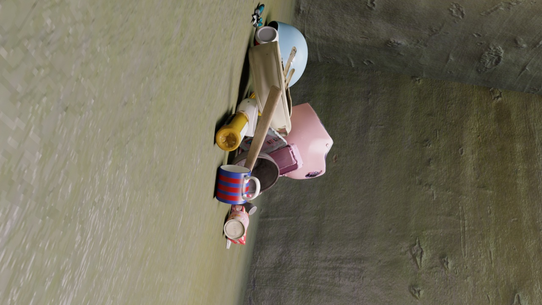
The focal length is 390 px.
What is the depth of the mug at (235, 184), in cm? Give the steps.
Endpoints: (216, 184), (260, 185)
True size ~ 10.3 cm
Size in the image = sqrt((260 - 216)**2 + (185 - 184)**2) = 44 px
Distance from the camera = focal length * true size / size in the image = 390 * 10.3 / 44 = 91.3 cm
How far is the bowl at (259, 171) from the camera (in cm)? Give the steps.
Endpoints: (246, 150), (269, 188)
True size ~ 12.3 cm
Size in the image = sqrt((269 - 246)**2 + (188 - 150)**2) = 44 px
Distance from the camera = focal length * true size / size in the image = 390 * 12.3 / 44 = 109.0 cm
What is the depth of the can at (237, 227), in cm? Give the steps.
Endpoints: (236, 211), (236, 240)
True size ~ 8.7 cm
Size in the image = 240 - 211 = 29 px
Distance from the camera = focal length * true size / size in the image = 390 * 8.7 / 29 = 117.0 cm
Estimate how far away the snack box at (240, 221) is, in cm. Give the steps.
Endpoints: (239, 205), (237, 243)
True size ~ 13.0 cm
Size in the image = sqrt((239 - 237)**2 + (243 - 205)**2) = 38 px
Distance from the camera = focal length * true size / size in the image = 390 * 13.0 / 38 = 133.4 cm
